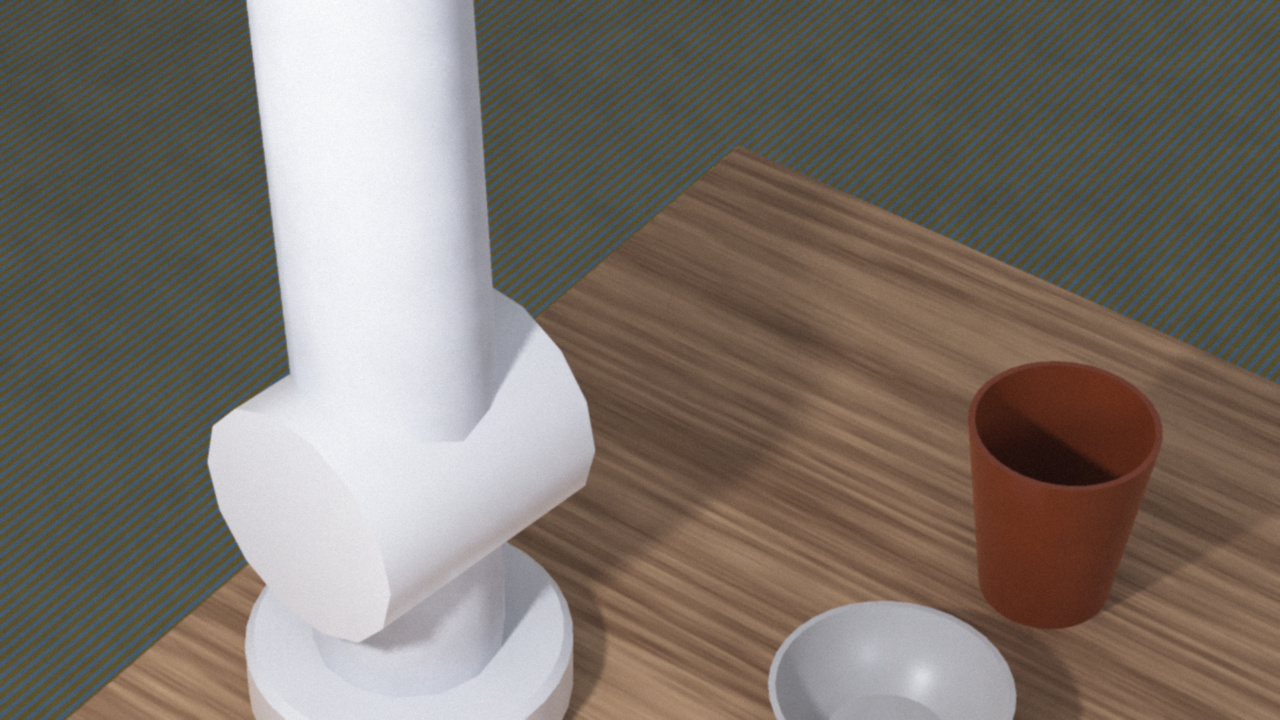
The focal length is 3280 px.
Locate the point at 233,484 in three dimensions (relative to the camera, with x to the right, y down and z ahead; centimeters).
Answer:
(-16.5, 5.1, 133.4)

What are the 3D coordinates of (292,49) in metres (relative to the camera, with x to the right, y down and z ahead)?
(-0.125, -0.112, 1.180)

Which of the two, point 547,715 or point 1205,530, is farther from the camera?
point 1205,530

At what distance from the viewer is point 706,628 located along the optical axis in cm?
146.3

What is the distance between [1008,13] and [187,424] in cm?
102.1

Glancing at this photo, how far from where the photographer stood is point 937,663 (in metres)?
1.43

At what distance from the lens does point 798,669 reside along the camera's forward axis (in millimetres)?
1413

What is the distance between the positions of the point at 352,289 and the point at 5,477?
1670mm

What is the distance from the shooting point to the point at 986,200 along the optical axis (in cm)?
316.6

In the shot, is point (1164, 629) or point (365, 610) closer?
point (365, 610)

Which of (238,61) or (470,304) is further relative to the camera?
(238,61)

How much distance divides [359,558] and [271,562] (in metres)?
0.07

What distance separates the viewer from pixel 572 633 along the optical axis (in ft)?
4.64

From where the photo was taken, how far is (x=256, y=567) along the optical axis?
1355mm

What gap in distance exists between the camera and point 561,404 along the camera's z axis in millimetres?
1331

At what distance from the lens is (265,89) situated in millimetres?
1207

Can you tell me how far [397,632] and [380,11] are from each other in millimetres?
303
